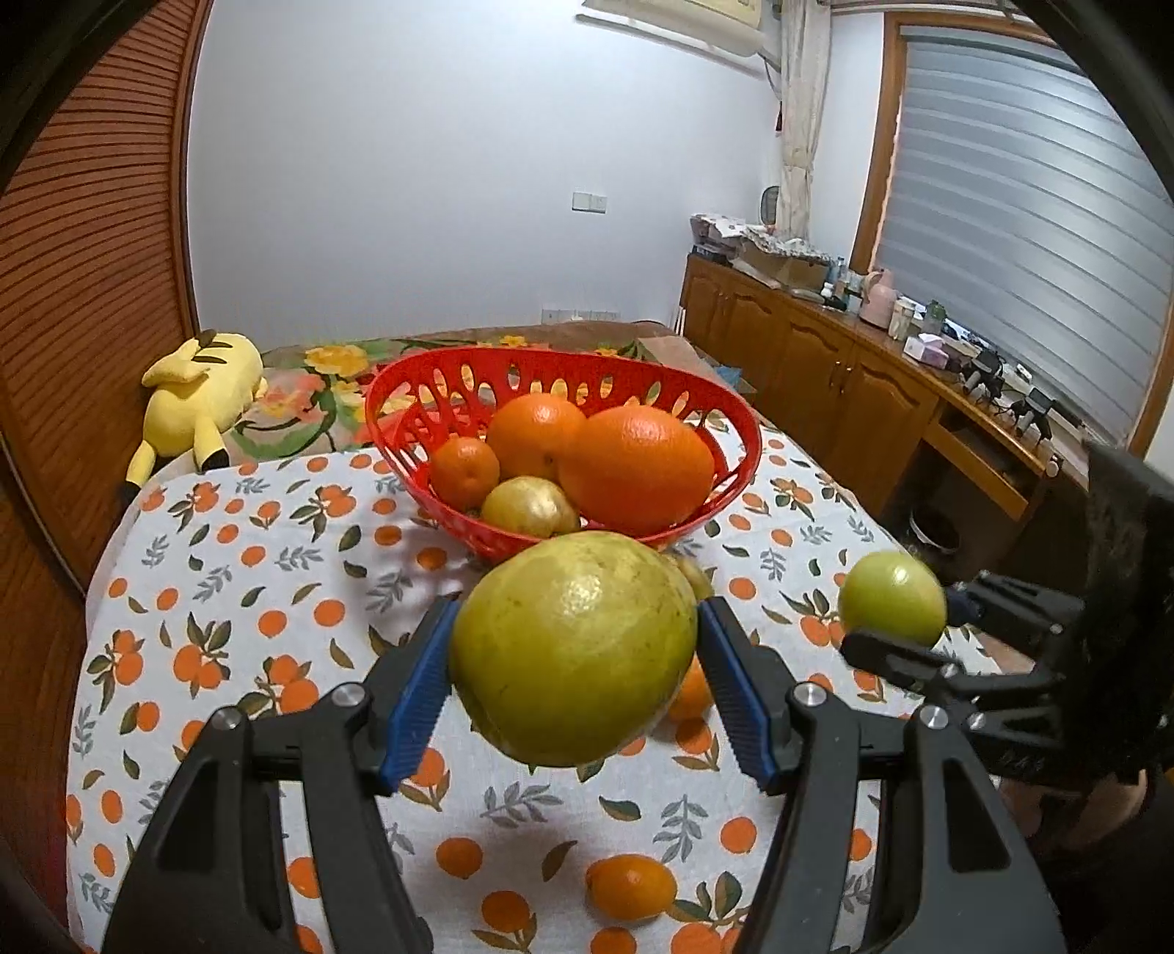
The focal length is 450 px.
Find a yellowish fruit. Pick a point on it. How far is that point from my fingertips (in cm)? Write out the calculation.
Where the fingertips would meet: pixel (582, 605), depth ≈ 13.1 cm
Yellowish fruit: pixel (530, 507), depth ≈ 25.0 cm
Ahead = object depth - fingertip depth = 25.0 - 13.1 = 11.9 cm
Right of the fingertips ≈ -2.9 cm
Down from the fingertips ≈ -2.4 cm
Total distance = √(ahead² + right² + down²) = √(11.9² + (-2.9)² + (-2.4)²) = 12.5 cm
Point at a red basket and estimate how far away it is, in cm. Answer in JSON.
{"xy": [412, 382], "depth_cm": 29.8}
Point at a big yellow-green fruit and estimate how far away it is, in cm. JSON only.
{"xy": [573, 650], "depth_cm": 8.5}
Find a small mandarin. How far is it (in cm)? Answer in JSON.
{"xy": [464, 472], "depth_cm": 27.0}
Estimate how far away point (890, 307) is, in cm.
134.5
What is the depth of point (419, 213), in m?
1.60
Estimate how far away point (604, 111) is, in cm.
152.8
